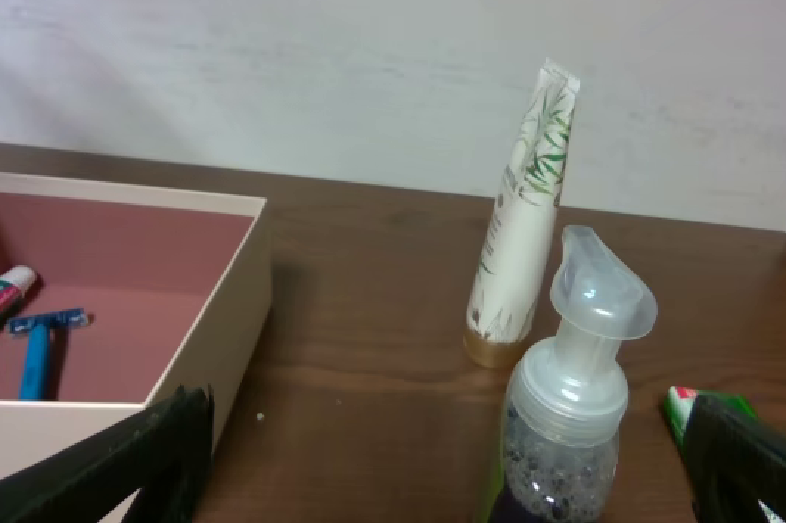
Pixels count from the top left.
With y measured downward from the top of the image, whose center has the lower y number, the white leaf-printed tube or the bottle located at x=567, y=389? the white leaf-printed tube
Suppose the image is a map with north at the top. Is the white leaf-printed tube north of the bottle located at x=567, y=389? yes
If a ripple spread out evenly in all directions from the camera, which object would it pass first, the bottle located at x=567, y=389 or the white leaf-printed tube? the bottle
